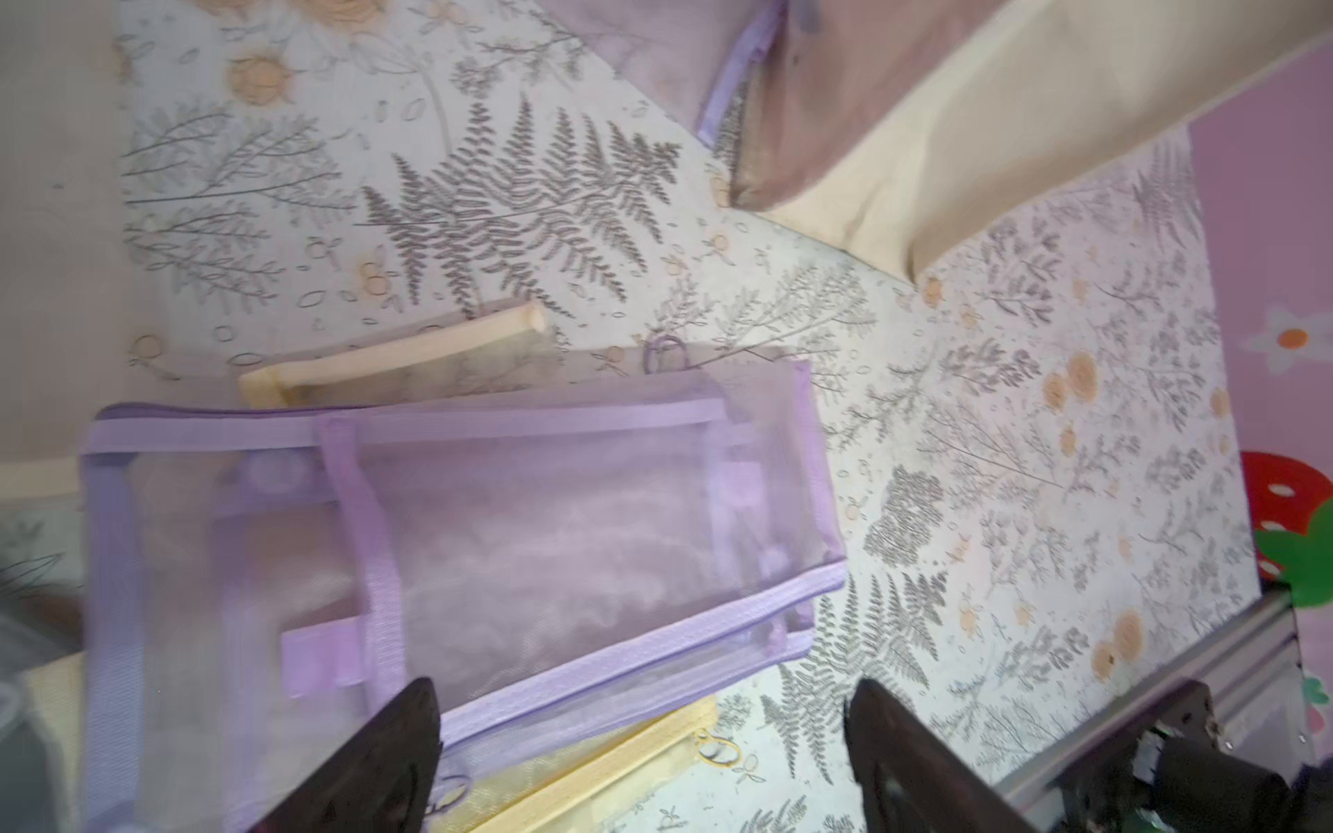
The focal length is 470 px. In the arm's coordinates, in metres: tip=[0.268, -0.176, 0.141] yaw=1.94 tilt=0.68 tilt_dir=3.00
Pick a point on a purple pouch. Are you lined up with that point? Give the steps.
Purple pouch: pixel (576, 550)
Spot straight below the gripper: (556, 588)
Offset right in the image ≈ 0.010 m
Offset up in the image ≈ 0.013 m
Image right, in the arm's axes = (cos(yaw), sin(yaw)) = (cos(1.94), sin(1.94)) = (-0.361, 0.933)
Image up, in the arm's axes = (-sin(yaw), cos(yaw)) = (-0.933, -0.361)
Move = offset right × image right + offset up × image up = 0.010 × (-0.361, 0.933) + 0.013 × (-0.933, -0.361) = (-0.016, 0.005) m
New position = tip + move = (0.268, -0.176) + (-0.016, 0.005) = (0.252, -0.171) m
Distance to move = √((-0.016)² + 0.005²) = 0.017 m
Lined up (within 0.02 m)? 0.017 < 0.02, so yes
